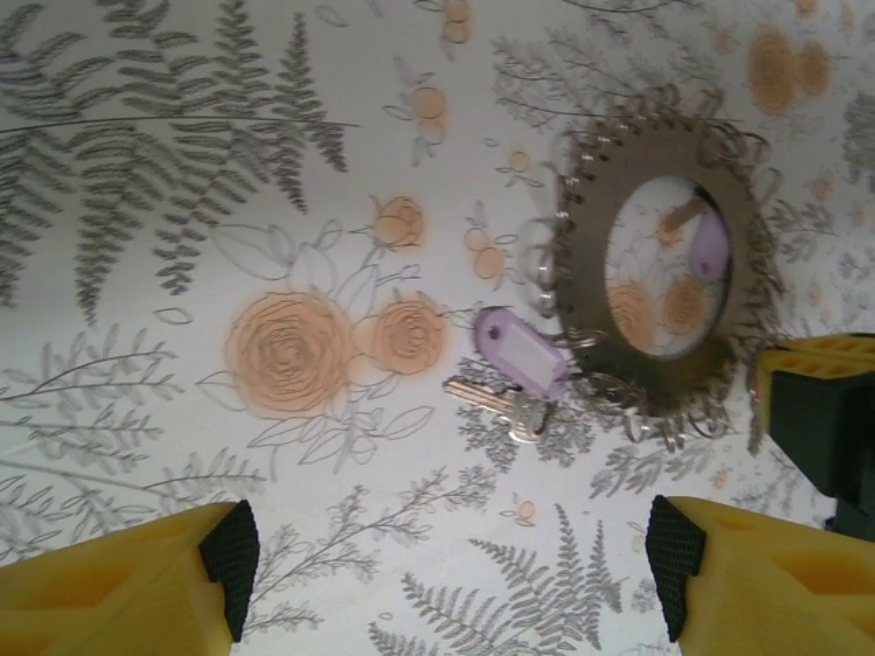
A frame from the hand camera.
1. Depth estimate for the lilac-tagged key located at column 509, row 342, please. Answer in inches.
8.2 in.
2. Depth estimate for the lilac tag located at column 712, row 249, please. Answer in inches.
10.5 in.
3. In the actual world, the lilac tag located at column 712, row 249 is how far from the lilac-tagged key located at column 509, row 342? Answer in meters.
Estimated: 0.133 m.
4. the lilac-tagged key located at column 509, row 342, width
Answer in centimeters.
My estimate is 2.1 cm.
